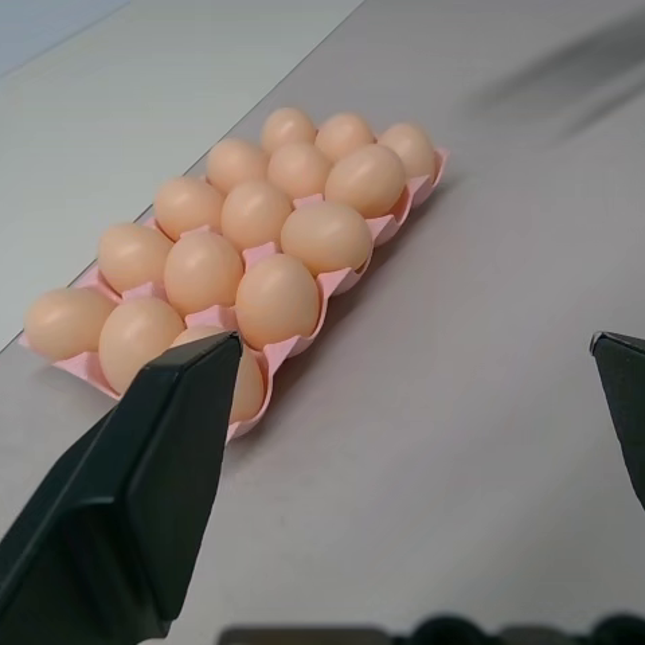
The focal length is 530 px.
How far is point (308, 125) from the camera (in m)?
0.353
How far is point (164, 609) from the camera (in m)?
0.069
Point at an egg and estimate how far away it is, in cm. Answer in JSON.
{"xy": [278, 292], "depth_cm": 23.9}
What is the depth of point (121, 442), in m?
0.065
